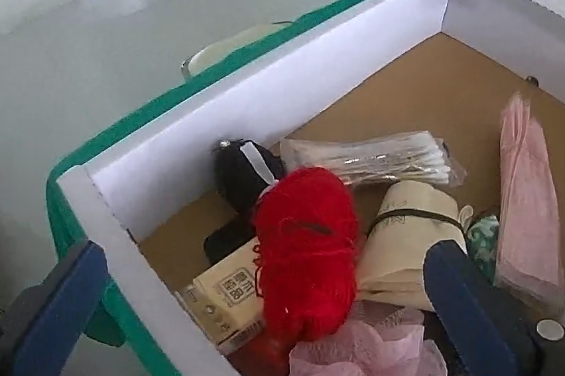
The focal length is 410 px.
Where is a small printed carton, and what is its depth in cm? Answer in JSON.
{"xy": [227, 295], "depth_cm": 25.7}
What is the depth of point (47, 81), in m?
1.378
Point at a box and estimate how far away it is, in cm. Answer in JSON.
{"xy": [256, 99], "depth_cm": 33.3}
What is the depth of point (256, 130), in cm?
35.2
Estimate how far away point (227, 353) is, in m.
0.241
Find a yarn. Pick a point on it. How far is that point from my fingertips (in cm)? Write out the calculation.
Where the fingertips would meet: pixel (262, 237), depth ≈ 13.1 cm
Yarn: pixel (307, 252), depth ≈ 22.9 cm
Forward = object depth - fingertip depth = 22.9 - 13.1 = 9.8 cm
Right of the fingertips ≈ 2.6 cm
Down from the fingertips ≈ 3.5 cm
Straight-line distance = √(forward² + right² + down²) = √(9.8² + 2.6² + 3.5²) = 10.7 cm
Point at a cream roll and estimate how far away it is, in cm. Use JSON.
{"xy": [409, 239], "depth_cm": 25.6}
